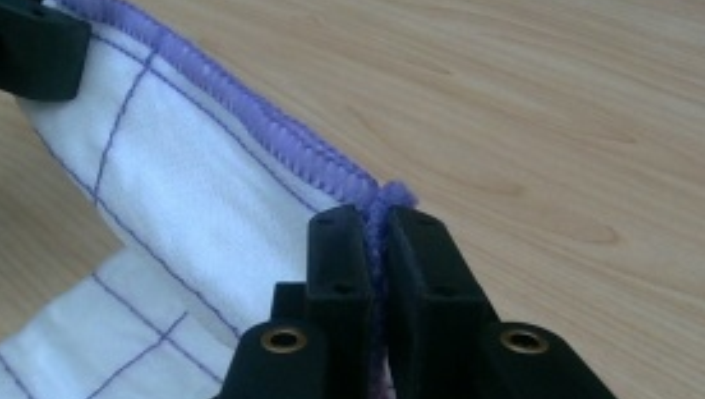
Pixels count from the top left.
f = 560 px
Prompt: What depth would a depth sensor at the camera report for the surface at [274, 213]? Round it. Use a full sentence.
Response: The z-distance from the camera to the surface at [274, 213] is 10 cm.

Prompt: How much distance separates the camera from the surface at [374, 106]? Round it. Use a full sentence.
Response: Seen from the camera, the surface at [374, 106] lies at a depth of 29 cm.

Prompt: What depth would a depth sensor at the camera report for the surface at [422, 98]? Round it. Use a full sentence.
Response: Measured from the camera, the surface at [422, 98] is 30 cm away.

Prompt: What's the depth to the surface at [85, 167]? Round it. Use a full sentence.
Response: In camera coordinates, the surface at [85, 167] has a depth of 14 cm.

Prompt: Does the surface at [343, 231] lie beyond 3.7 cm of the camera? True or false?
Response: True.

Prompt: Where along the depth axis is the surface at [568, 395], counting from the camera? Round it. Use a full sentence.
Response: From where the picture was taken, the surface at [568, 395] is about 6 cm away.

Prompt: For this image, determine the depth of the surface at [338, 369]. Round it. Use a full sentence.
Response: As far as I can tell, the surface at [338, 369] is 7 cm from the camera.

